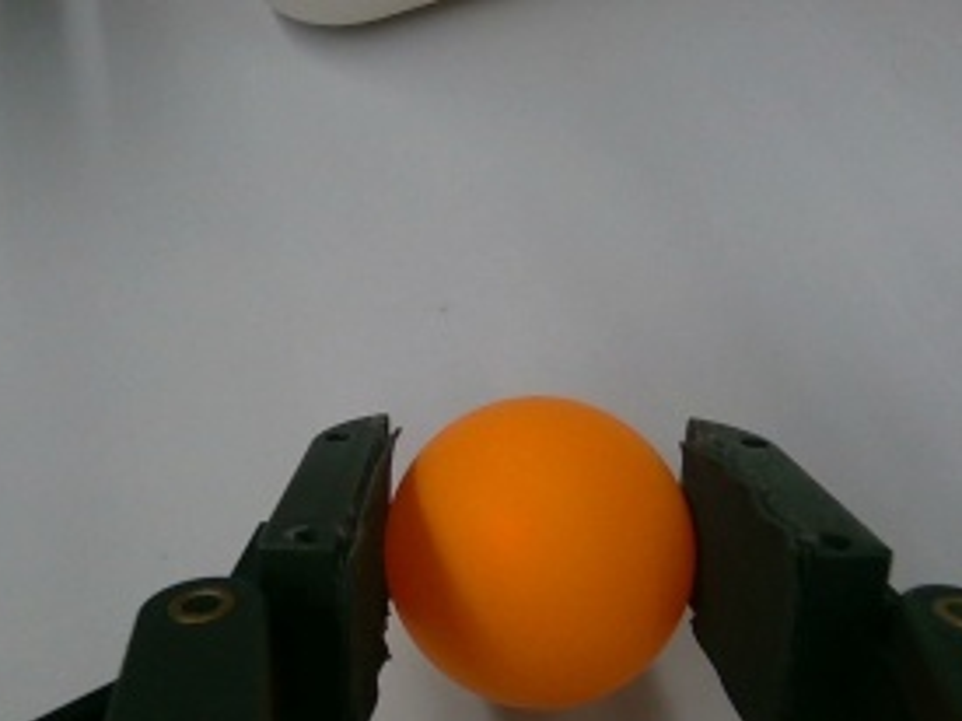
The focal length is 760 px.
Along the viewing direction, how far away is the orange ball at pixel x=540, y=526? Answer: About 0.071 m.
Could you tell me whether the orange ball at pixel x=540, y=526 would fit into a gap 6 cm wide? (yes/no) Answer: Yes.
